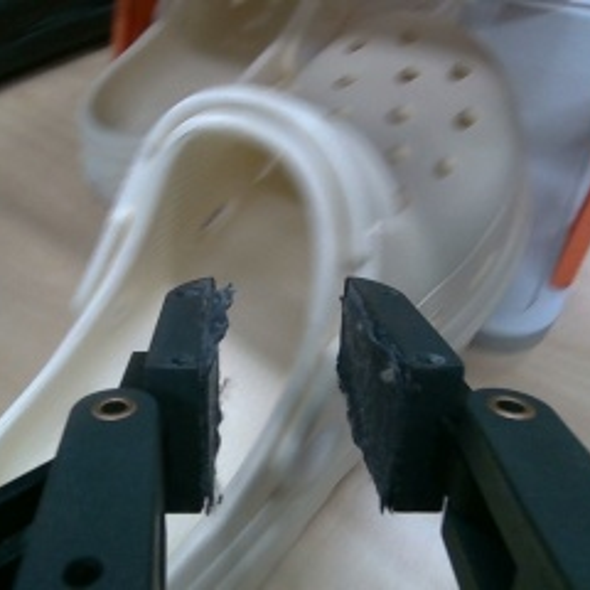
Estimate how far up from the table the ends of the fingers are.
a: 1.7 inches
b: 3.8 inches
b: 3.8 inches

